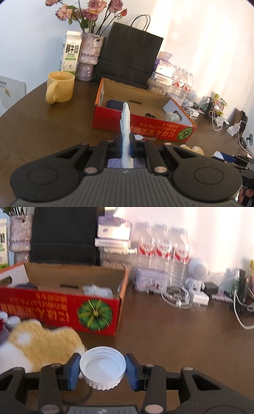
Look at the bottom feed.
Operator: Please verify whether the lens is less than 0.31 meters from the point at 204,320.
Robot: nope
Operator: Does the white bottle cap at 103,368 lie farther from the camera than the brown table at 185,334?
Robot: nope
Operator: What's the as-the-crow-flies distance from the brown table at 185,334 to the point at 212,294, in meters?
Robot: 0.357
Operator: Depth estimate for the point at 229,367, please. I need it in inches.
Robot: 10.5
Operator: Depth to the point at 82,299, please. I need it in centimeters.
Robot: 27.7
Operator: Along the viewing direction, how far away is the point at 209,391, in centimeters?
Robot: 6.5
